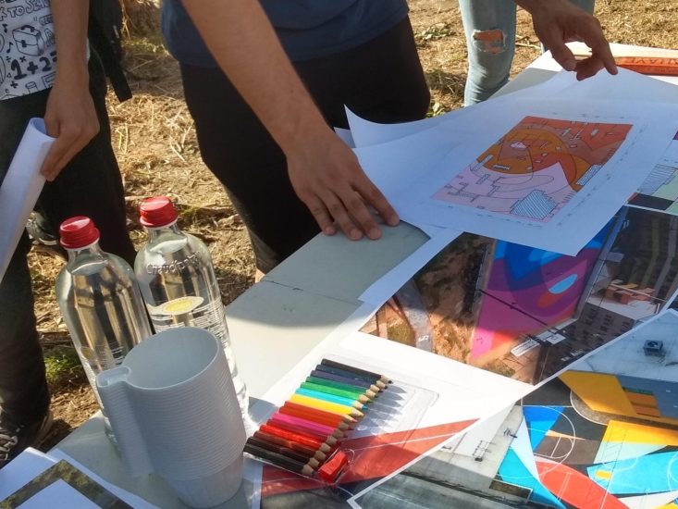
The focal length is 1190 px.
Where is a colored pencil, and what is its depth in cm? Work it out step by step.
Position in the image: (299, 438)
Opposite edges: (260, 427), (336, 444)
Apparent span = √((336 - 260)² + (444 - 427)²) = 78 px
True span ≈ 7.0 cm
Depth = focal length × true span / apparent span = 1190 × 7.0 / 78 = 106.8 cm
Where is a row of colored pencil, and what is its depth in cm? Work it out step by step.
Position in the image: (318, 420)
Opposite edges: (268, 463), (372, 372)
Apparent span = √((372 - 268)² + (463 - 372)²) = 138 px
True span ≈ 12.5 cm
Depth = focal length × true span / apparent span = 1190 × 12.5 / 138 = 107.8 cm
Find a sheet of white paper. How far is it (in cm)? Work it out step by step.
Position in the image: (529, 192)
Opposite edges: (382, 189), (662, 150)
Apparent span = √((662 - 382)² + (189 - 150)²) = 283 px
True span ≈ 33.4 cm
Depth = focal length × true span / apparent span = 1190 × 33.4 / 283 = 140.4 cm
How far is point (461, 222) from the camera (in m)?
1.344
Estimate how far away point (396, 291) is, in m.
1.247
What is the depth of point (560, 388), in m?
1.107
